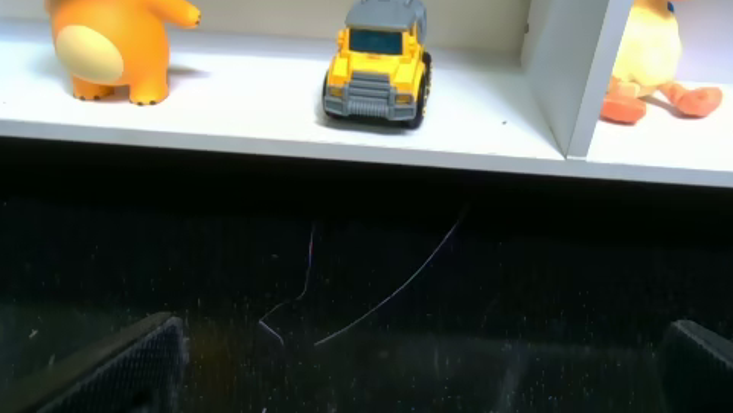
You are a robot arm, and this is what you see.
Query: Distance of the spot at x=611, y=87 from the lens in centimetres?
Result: 33.6 cm, roughly.
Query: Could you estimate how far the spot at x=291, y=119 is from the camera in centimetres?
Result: The spot at x=291, y=119 sits about 32.0 cm away.
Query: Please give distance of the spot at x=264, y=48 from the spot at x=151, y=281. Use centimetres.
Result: ~22.2 cm
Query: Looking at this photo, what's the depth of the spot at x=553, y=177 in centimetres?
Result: 43.7 cm.
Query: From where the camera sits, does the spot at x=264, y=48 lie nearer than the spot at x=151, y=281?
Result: nope
